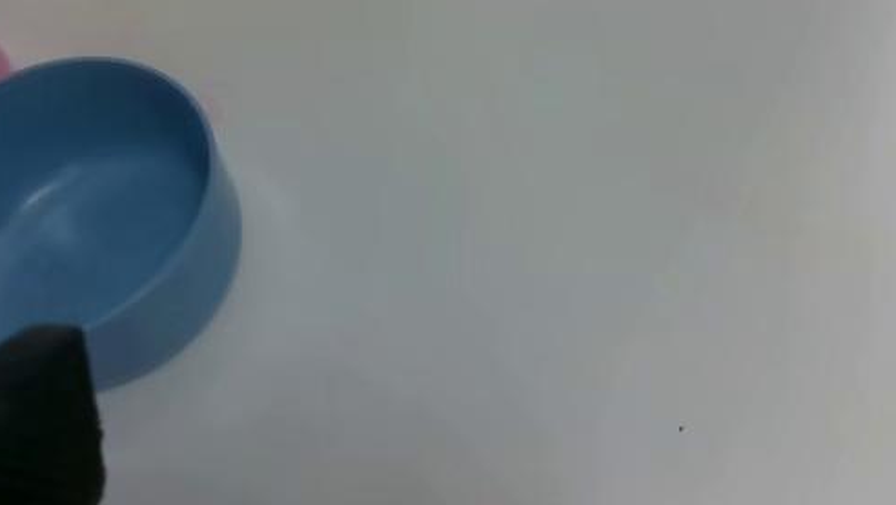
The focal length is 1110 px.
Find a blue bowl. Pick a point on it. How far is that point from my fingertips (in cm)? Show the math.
Where the fingertips would meet: at (560, 405), depth ≈ 12.0 cm
Blue bowl: at (77, 210), depth ≈ 42.7 cm
Forward = object depth - fingertip depth = 42.7 - 12.0 = 30.7 cm
Right of the fingertips ≈ -17.8 cm
Down from the fingertips ≈ 0.1 cm
Total distance = √(forward² + right² + down²) = √(30.7² + (-17.8)² + 0.1²) = 35.5 cm
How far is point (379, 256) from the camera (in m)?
0.415
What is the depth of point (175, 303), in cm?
36.7
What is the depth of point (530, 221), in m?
0.423
